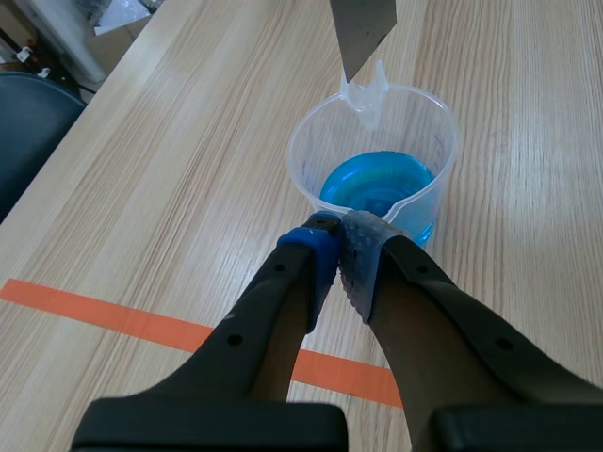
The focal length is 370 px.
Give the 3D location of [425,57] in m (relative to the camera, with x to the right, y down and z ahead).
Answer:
(0.118, -0.171, 0.359)

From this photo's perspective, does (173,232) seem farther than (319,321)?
Yes

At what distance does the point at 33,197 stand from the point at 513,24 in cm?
52.7

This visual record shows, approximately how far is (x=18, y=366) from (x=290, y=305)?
12.51 inches

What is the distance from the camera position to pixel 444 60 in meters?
0.350

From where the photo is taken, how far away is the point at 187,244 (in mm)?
313

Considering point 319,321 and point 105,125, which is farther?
point 105,125

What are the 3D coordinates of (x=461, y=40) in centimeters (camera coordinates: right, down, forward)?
(15.3, -18.8, 35.8)

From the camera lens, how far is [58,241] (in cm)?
35.4

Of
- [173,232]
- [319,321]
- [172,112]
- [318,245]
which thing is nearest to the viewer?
[318,245]

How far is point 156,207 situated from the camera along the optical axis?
344 millimetres

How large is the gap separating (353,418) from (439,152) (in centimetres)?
16.4

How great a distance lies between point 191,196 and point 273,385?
11.46 inches

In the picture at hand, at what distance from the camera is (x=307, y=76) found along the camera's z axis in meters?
0.390

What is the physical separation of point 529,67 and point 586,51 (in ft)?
0.148

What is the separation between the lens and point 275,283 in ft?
0.275

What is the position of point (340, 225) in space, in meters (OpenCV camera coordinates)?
(0.012, -0.002, 0.120)

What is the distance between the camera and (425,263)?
91 millimetres

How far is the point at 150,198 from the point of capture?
13.92 inches

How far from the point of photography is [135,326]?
11.15 inches

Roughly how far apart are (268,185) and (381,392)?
0.190 metres

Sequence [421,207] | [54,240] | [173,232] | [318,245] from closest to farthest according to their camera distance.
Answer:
[318,245]
[421,207]
[173,232]
[54,240]

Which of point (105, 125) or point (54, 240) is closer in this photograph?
point (54, 240)
